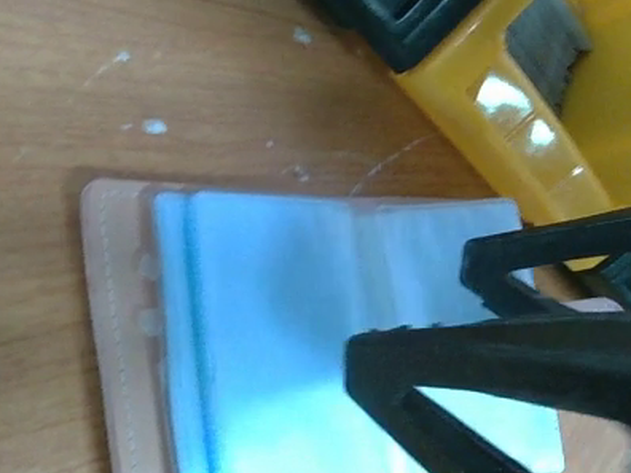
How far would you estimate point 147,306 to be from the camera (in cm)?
14.7

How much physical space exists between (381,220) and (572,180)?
84mm

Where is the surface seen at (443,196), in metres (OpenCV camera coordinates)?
(0.050, -0.015, 0.244)

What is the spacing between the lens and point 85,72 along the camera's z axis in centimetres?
15.1

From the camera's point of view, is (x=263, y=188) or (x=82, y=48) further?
(x=263, y=188)

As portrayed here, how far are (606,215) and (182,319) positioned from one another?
0.11m

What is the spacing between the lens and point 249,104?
18.5 centimetres

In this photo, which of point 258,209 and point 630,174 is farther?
point 630,174

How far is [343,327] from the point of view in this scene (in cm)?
17.6

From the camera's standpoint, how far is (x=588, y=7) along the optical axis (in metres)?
0.32

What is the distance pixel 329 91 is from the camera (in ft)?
0.69

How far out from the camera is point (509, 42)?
0.27 m

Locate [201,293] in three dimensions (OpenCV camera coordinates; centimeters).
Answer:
(-2.7, 1.4, 14.7)

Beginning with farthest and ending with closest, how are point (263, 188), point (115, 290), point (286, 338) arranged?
point (263, 188), point (286, 338), point (115, 290)

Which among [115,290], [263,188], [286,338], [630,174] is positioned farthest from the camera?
[630,174]

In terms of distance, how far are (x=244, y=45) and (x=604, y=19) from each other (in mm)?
211

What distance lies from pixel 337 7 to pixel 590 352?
128 mm

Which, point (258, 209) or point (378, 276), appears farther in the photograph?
point (378, 276)

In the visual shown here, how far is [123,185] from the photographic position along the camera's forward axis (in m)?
0.14

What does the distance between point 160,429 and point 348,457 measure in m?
0.05

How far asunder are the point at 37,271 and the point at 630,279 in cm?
23.1

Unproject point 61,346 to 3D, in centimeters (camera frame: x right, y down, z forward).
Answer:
(-5.5, 2.4, 13.3)

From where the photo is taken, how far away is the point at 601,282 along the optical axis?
0.852 ft
